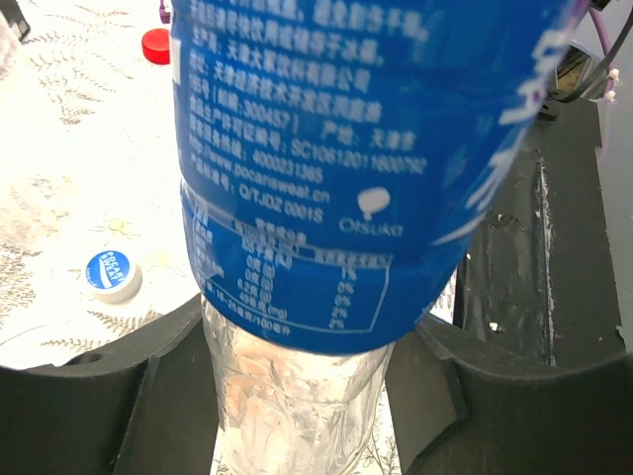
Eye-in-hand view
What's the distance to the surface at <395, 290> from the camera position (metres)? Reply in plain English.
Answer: Approximately 0.066 m.
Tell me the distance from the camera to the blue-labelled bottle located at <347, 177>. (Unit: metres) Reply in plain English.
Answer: About 0.054 m from the camera.
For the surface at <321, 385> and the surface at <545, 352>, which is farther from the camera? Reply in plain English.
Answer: The surface at <545, 352> is farther.
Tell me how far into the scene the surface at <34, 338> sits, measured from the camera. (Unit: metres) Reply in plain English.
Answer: The surface at <34, 338> sits about 0.214 m away.
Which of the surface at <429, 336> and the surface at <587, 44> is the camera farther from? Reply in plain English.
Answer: The surface at <587, 44> lies farther out.
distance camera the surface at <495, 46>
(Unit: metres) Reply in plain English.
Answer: Depth: 0.046 m.
